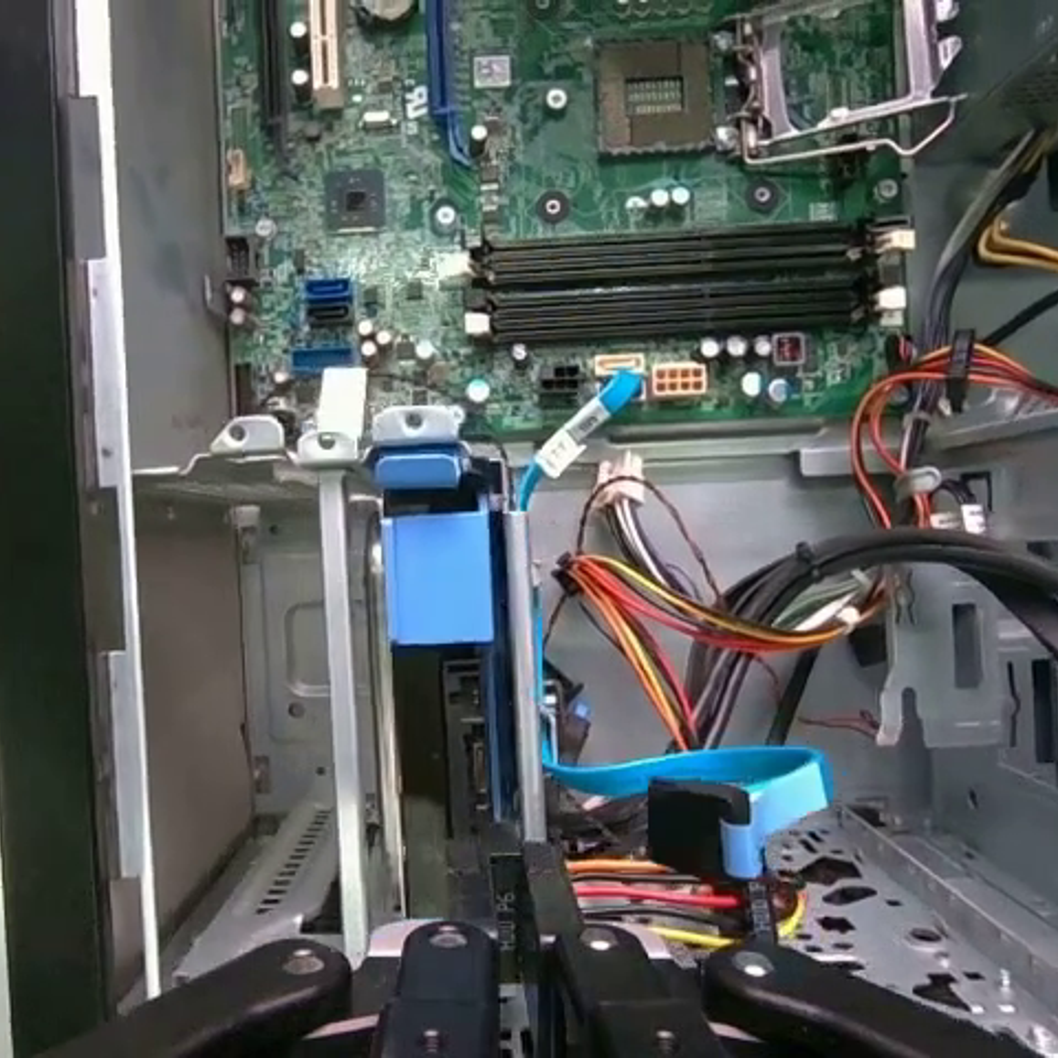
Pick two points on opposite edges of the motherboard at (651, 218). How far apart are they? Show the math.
True span ≈ 23.6 cm
Endpoints: (225, 218), (900, 218)
Apparent span = 900 - 225 = 675 px
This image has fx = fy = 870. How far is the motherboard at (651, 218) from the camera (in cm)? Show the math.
Distance = focal length · true span / apparent span = 870 · 23.6 / 675 = 30.4 cm
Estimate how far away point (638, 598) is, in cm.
27.9
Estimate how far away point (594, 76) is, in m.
0.31
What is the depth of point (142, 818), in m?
0.17
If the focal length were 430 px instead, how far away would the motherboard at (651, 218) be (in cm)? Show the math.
Distance = focal length · true span / apparent span = 430 · 23.6 / 675 = 15.0 cm
